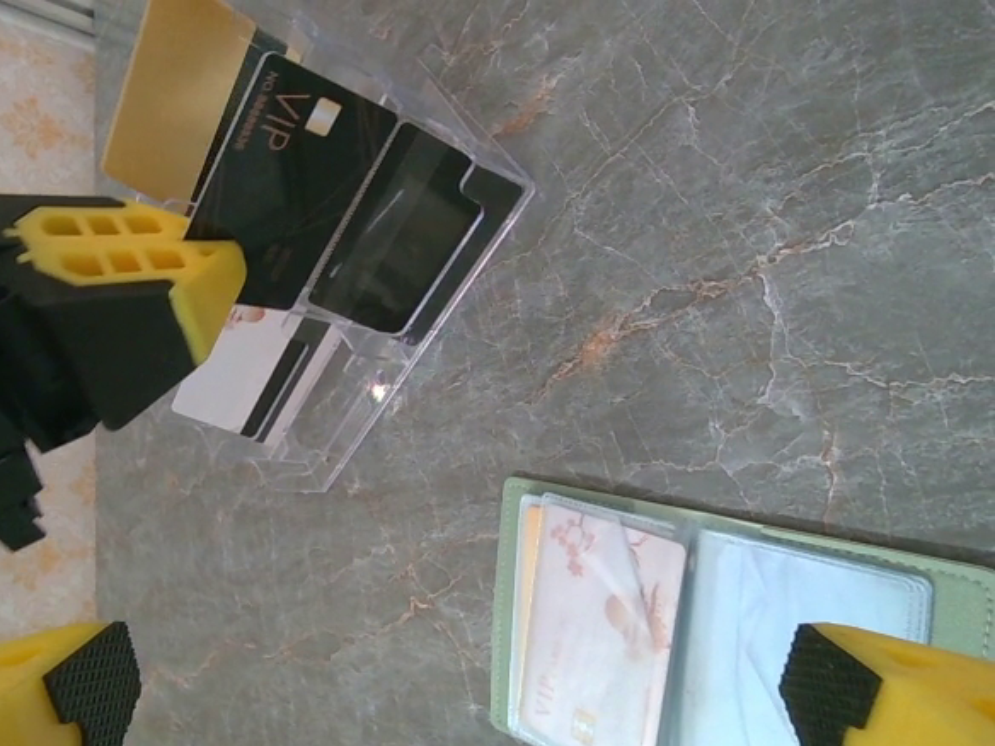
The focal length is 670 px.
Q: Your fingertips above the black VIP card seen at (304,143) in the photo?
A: No
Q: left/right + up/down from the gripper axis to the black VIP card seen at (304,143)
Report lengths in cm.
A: Left by 5.0 centimeters and up by 5.4 centimeters
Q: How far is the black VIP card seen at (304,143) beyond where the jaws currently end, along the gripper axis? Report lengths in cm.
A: 16.1 centimeters
